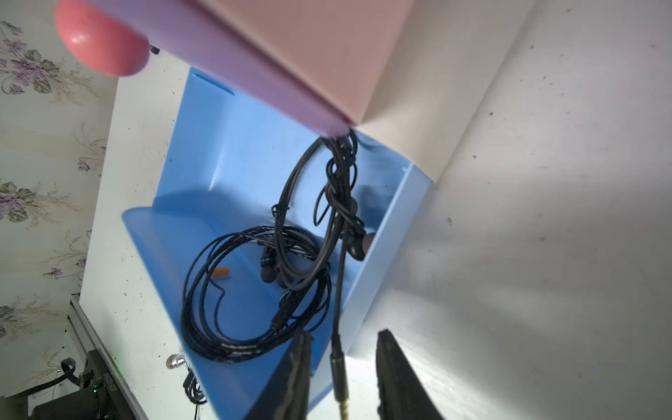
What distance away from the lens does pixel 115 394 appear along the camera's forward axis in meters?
0.32

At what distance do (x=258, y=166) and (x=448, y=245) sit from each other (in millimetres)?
156

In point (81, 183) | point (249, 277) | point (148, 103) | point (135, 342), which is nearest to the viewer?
point (249, 277)

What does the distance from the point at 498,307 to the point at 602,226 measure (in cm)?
4.9

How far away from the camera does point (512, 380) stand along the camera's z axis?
0.10 meters

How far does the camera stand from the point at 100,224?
449 mm

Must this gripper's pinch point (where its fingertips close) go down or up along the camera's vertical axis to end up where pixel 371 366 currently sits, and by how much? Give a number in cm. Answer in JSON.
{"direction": "down", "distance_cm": 3.5}

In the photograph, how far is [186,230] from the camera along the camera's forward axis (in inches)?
8.19

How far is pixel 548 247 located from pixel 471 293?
37 mm

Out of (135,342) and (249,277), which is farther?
(135,342)

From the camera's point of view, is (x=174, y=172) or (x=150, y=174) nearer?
(x=174, y=172)

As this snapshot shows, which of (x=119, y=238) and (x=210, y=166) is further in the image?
(x=119, y=238)

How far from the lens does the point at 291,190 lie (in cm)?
17.1

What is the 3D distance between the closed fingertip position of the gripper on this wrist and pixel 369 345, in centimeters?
5.3

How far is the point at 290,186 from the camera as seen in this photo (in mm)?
172

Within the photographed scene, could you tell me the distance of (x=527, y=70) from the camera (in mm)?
109

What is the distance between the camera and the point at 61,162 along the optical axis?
18.86 inches

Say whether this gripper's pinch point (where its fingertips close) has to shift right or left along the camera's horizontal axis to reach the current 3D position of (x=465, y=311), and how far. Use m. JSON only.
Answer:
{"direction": "right", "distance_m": 0.061}

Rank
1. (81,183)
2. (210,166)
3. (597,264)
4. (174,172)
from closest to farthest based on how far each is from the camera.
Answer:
(597,264) < (174,172) < (210,166) < (81,183)

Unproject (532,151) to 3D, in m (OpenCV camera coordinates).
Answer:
(0.087, -0.024, 0.106)

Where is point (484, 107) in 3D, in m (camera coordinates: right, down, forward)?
(0.073, -0.047, 0.117)

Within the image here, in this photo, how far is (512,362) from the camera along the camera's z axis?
103 mm

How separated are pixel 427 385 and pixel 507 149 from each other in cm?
11.6

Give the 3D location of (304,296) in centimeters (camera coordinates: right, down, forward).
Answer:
(-2.2, 5.3, 15.4)

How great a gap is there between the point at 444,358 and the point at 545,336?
4.4 centimetres

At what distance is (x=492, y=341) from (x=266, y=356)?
0.12 metres

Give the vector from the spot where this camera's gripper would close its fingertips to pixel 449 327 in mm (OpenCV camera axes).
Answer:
(55, 4, 23)
